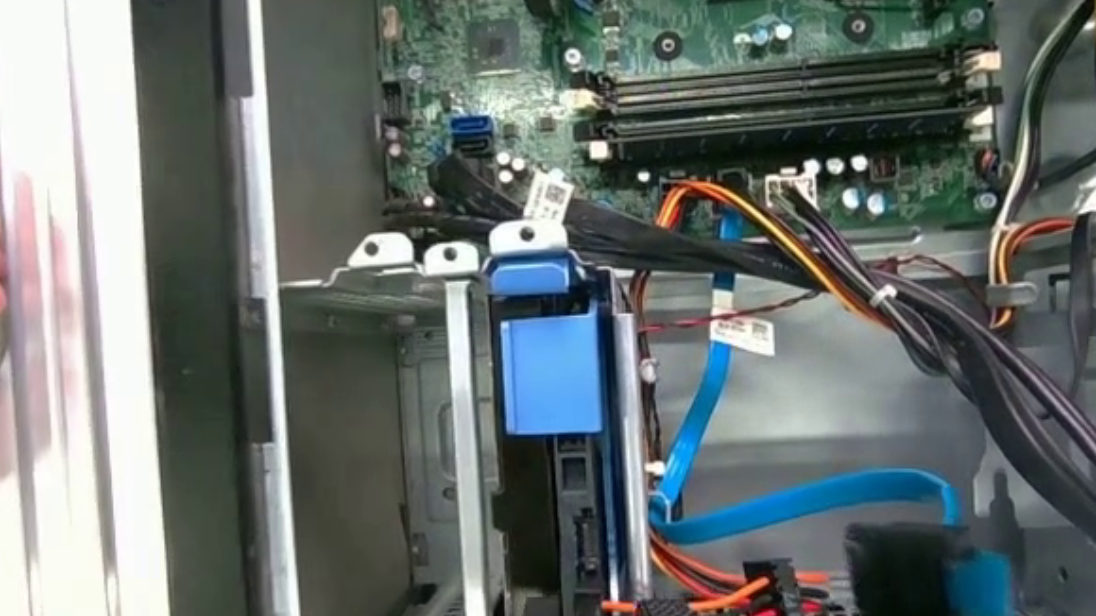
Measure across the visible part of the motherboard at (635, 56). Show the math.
Real span ≈ 24.1 cm
Edges: (380, 56), (996, 56)
Span in pixels = 996 − 380 = 616 px
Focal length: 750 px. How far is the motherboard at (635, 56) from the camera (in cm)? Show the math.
Distance = focal length × real span ÷ span in pixels = 750 × 24.1 ÷ 616 = 29.3 cm
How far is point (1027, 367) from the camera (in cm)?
22.1
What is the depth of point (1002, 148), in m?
0.297
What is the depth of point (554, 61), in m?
0.310
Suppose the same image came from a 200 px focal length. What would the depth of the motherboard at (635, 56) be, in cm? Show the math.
Distance = focal length × real span ÷ span in pixels = 200 × 24.1 ÷ 616 = 7.8 cm
